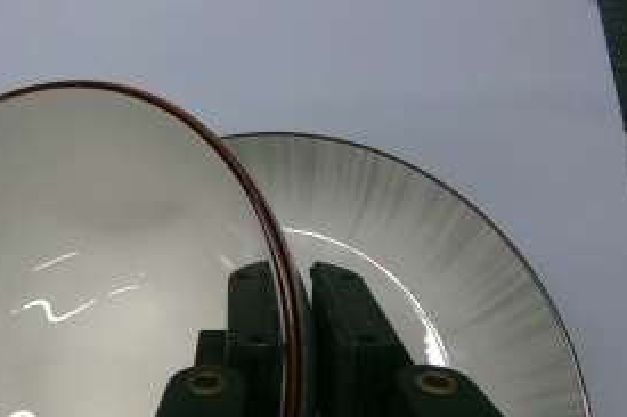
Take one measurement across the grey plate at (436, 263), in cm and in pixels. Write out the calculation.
Physical size ≈ 12.9 cm
Edge pixels: (235, 136), (579, 380)
Size in pixels = sqrt((579 - 235)^2 + (380 - 136)^2) = 422 px
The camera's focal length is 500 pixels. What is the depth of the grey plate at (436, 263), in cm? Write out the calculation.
Depth = focal length * physical size / size in pixels = 500 * 12.9 / 422 = 15.3 cm
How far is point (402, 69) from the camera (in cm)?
20.7
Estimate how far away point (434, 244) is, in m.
0.161
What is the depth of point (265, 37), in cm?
23.2
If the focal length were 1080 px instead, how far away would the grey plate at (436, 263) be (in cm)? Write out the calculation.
Depth = focal length * physical size / size in pixels = 1080 * 12.9 / 422 = 33.0 cm
